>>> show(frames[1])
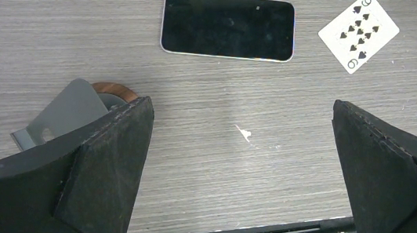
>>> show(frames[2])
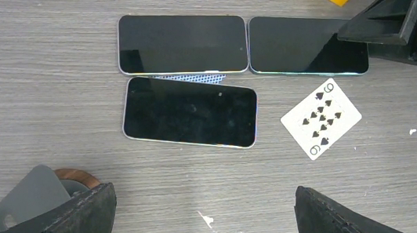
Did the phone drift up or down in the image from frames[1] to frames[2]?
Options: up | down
down
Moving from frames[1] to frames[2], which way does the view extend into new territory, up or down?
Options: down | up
up
